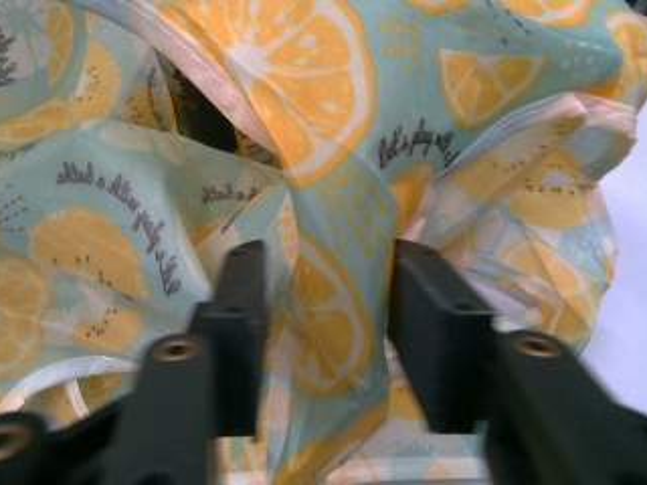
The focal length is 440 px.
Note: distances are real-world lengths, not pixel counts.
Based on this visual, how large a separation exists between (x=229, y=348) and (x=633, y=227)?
0.774 ft

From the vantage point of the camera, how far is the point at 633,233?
230mm

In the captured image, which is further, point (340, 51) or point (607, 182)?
point (607, 182)

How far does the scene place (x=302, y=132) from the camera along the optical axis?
3.10 inches

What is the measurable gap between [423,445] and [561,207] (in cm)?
10.3

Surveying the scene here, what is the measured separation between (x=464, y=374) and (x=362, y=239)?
0.029 meters

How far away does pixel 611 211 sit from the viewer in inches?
9.38

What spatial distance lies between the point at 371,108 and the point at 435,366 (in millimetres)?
48

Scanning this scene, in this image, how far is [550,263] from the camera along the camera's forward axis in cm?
16.9

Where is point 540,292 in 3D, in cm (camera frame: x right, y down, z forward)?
(7.8, 1.8, 16.5)

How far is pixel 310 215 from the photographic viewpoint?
0.260 ft

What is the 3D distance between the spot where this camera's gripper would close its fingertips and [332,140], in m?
0.041

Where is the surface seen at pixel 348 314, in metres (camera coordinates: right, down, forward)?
(0.005, 0.014, 0.086)

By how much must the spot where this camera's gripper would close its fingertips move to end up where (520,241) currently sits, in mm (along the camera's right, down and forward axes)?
(73, -7, 56)

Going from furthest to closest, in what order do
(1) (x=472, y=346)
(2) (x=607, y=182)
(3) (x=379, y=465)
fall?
1. (2) (x=607, y=182)
2. (3) (x=379, y=465)
3. (1) (x=472, y=346)

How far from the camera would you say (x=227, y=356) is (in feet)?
0.236

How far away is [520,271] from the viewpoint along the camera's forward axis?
16.6 centimetres

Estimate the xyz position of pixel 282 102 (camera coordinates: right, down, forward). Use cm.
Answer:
(-0.8, -2.5, 7.9)

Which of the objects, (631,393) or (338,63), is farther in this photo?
(631,393)

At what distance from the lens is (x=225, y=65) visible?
0.079 metres

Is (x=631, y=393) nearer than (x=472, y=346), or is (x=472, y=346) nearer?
(x=472, y=346)

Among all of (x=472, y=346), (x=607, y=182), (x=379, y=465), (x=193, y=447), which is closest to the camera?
(x=193, y=447)

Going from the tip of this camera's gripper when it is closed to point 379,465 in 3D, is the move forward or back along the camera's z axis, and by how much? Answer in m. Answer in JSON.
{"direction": "forward", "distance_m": 0.047}

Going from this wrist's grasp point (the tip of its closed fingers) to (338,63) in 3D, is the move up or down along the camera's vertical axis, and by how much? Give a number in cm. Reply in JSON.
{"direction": "up", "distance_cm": 4.0}

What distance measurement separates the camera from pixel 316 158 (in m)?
0.079
